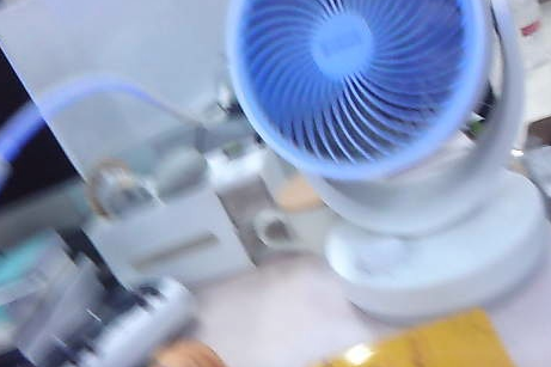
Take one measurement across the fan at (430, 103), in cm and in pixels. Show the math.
Physical size ~ 21.7 cm
Opposite edges: (264, 137), (523, 85)
Size in pixels = sqrt((523 - 264)**2 + (137 - 85)**2) = 264 px
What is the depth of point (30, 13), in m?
0.79
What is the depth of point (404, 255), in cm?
48.2
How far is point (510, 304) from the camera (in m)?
0.45
